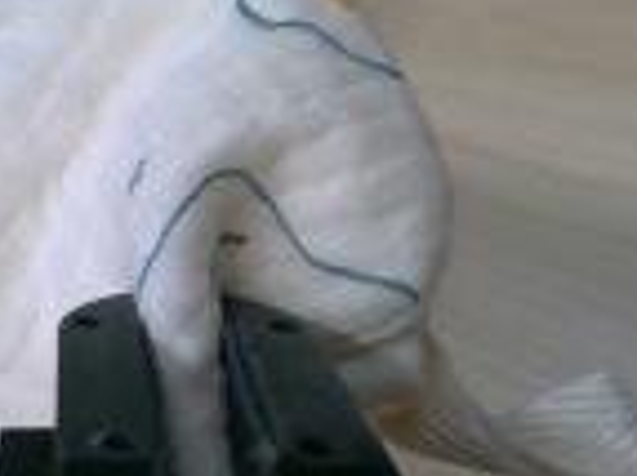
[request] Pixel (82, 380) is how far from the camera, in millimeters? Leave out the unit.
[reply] 80
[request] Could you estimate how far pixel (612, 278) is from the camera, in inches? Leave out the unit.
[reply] 10
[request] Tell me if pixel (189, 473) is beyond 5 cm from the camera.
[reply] Yes.
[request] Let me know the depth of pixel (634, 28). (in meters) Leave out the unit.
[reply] 0.32
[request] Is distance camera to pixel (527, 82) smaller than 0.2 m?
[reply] No.
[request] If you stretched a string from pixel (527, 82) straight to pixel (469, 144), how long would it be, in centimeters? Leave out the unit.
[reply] 3
